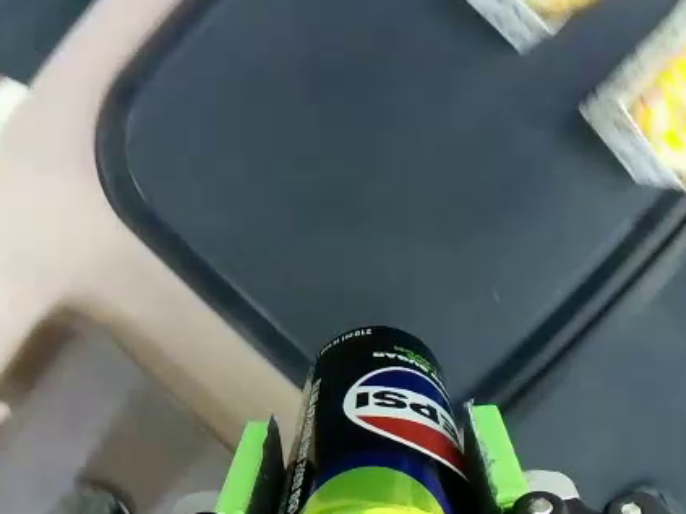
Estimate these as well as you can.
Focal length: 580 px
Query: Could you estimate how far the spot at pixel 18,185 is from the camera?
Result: 11.8 in
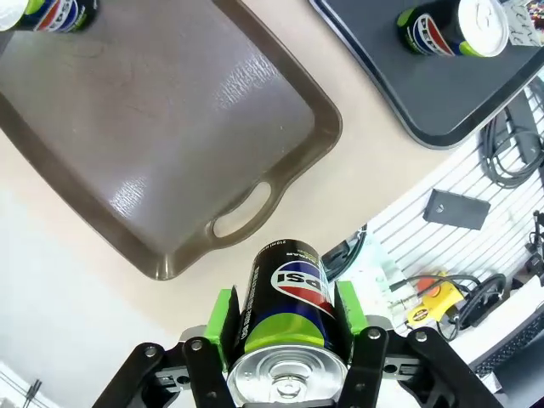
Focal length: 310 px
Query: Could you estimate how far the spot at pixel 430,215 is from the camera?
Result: 20.5 in
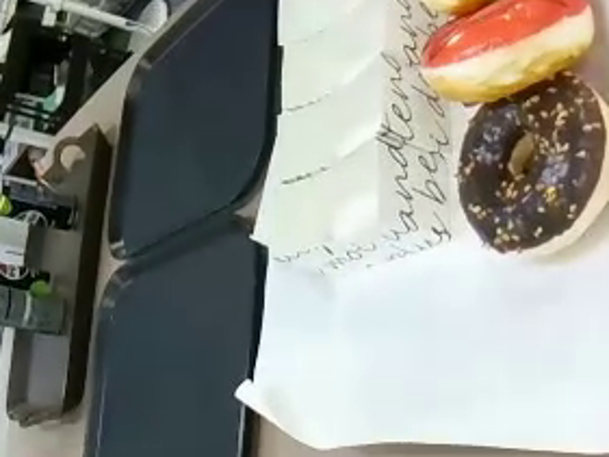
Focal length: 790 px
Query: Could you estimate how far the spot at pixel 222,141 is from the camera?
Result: 28.2 in
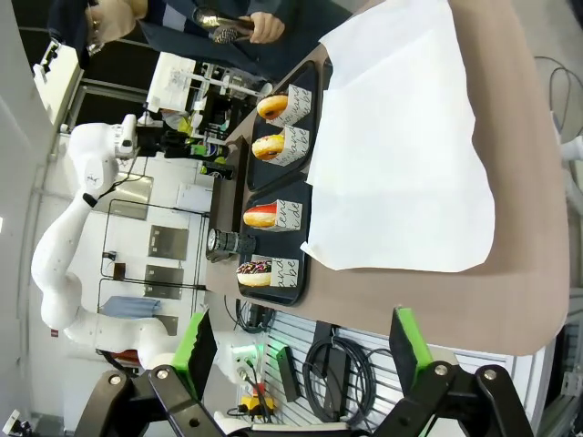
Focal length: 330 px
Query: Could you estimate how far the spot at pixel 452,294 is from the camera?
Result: 13.2 in
